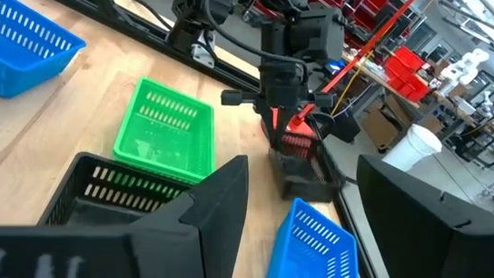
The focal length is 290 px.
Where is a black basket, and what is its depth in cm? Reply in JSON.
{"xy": [302, 164], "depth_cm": 56.2}
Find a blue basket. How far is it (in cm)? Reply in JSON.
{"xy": [30, 47], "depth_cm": 38.6}
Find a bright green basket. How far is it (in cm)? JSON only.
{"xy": [165, 140], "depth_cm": 42.0}
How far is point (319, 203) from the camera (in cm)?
53.6
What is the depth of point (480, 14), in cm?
444.3
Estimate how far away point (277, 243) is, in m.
0.386
